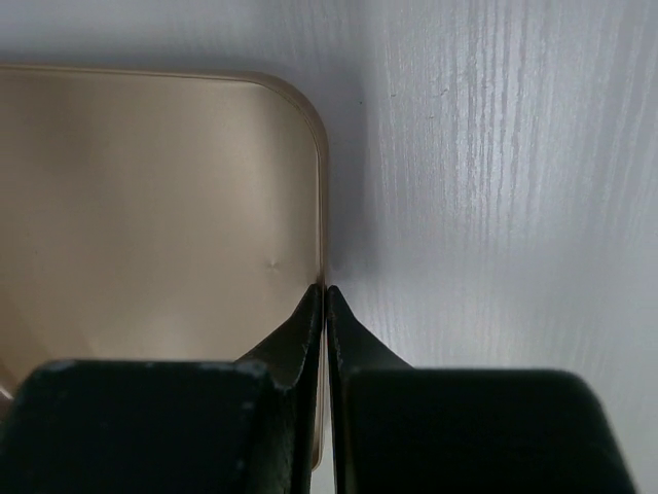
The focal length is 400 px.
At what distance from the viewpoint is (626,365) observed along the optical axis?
16.1 centimetres

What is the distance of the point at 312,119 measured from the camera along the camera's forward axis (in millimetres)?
125

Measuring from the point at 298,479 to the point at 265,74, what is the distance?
107mm

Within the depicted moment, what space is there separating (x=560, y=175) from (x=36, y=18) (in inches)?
6.61

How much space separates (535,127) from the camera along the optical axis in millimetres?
120

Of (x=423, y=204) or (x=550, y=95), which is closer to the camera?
(x=550, y=95)

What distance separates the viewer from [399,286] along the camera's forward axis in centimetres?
15.4

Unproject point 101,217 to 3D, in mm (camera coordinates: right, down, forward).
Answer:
(-87, -11, 152)

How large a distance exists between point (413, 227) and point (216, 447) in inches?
4.67

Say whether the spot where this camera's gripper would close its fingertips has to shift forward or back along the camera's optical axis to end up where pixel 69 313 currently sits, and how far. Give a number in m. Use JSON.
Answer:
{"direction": "forward", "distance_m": 0.031}

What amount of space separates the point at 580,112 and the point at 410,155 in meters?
0.050

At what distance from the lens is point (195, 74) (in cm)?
12.2

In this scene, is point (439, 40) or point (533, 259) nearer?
point (439, 40)

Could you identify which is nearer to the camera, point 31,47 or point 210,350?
point 31,47

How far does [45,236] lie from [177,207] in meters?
0.062

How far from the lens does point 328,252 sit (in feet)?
0.491

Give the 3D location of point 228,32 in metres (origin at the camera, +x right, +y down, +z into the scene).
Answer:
(-0.030, -0.062, 0.116)

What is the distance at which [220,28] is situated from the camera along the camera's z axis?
116 millimetres

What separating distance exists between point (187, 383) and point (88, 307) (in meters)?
0.173

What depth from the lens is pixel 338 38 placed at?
114 millimetres

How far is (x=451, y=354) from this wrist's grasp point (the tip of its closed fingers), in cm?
6.3

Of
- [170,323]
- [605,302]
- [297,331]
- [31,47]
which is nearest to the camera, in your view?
[297,331]

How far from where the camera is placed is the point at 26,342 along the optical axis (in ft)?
0.636

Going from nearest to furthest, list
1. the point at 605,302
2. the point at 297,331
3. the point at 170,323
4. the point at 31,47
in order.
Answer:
the point at 297,331, the point at 31,47, the point at 605,302, the point at 170,323

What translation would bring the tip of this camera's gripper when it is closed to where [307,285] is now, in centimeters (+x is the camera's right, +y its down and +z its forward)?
(-0.6, -0.3, 0.7)

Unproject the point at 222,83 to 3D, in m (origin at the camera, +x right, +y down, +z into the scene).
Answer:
(-0.033, -0.050, 0.122)

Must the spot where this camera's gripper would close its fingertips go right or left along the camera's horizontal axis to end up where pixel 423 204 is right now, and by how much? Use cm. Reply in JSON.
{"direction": "right", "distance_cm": 3.4}
